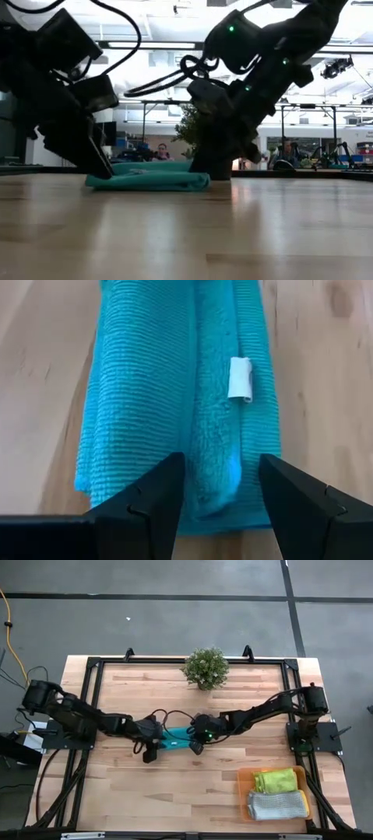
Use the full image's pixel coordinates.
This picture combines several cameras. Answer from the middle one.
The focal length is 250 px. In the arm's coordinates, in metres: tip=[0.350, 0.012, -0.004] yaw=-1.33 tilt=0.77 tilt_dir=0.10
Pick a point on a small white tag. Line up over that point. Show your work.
Small white tag: pixel (240, 379)
Going straight down, the gripper lands at: (225, 466)
Offset right in the picture: about 0.005 m
Offset up in the picture: about 0.036 m
Picture right, in the arm's axes = (cos(yaw), sin(yaw)) = (cos(-1.33), sin(-1.33)) = (0.238, -0.971)
Picture up, in the arm's axes = (-sin(yaw), cos(yaw)) = (0.971, 0.238)
Move = offset right * picture right + offset up * picture up = 0.005 * (0.238, -0.971) + 0.036 * (0.971, 0.238) = (0.036, 0.004) m
New position = tip + move = (0.350, 0.012) + (0.036, 0.004) = (0.386, 0.016) m
Length of the move = sqrt(0.036^2 + 0.004^2) = 0.036 m
Lined up to begin with (within 0.02 m)? 0.036 >= 0.02, so no
